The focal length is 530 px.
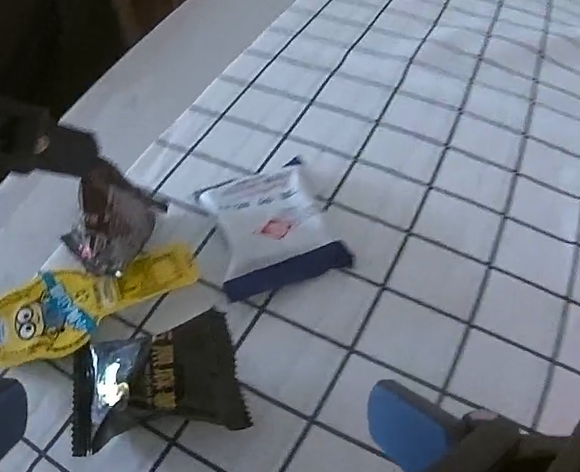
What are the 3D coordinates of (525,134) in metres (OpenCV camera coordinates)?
(0.160, -0.068, 0.331)

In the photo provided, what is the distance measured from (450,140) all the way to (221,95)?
159 mm

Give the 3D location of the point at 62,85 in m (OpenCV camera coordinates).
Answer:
(-0.287, -0.198, 0.623)

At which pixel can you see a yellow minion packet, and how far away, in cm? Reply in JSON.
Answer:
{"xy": [76, 303], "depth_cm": 24.8}

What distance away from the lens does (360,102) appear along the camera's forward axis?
0.353 meters

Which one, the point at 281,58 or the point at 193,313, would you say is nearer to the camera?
the point at 193,313

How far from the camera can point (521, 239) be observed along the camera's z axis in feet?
0.915

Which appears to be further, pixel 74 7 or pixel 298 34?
pixel 74 7

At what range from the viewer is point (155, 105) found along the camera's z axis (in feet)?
1.189

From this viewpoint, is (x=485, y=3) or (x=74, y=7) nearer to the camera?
(x=485, y=3)

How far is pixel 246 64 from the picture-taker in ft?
1.262

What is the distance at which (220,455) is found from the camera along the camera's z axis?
212mm

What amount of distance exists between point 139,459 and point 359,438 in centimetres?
9.5

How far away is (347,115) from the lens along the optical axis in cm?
34.5

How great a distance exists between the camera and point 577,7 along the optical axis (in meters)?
0.456

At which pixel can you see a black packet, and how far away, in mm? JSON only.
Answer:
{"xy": [158, 381], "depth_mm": 199}

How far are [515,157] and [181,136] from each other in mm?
217

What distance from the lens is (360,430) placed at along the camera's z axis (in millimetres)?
218

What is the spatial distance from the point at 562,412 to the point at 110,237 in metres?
0.233
